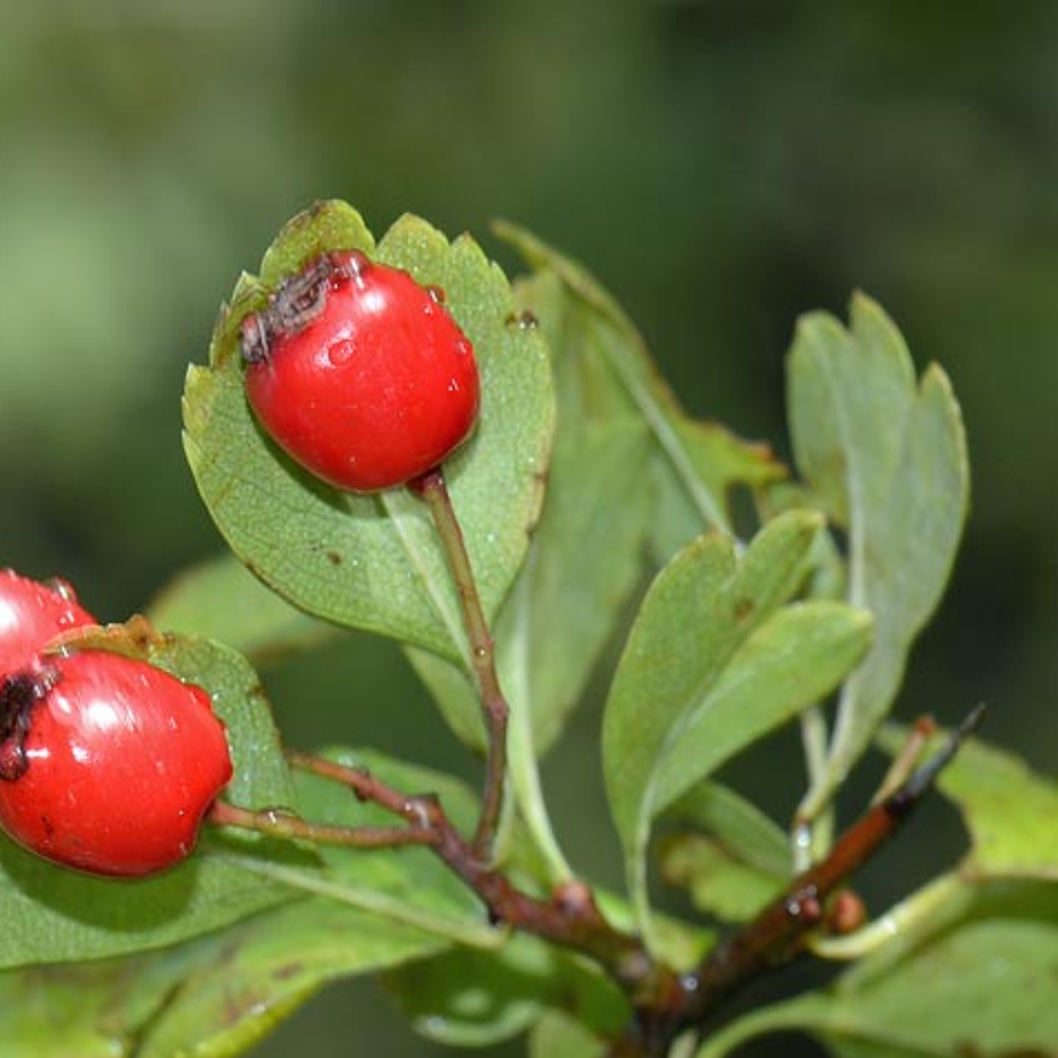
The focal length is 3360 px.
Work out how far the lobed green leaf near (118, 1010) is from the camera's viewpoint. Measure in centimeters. 16.5 centimeters
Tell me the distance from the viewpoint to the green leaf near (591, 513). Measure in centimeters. 17.1 centimeters
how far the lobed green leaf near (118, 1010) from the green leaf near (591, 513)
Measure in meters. 0.035 meters
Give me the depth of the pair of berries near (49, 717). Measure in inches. 5.3 inches
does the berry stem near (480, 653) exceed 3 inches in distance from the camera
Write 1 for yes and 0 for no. 1
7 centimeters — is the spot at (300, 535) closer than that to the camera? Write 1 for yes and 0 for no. 0
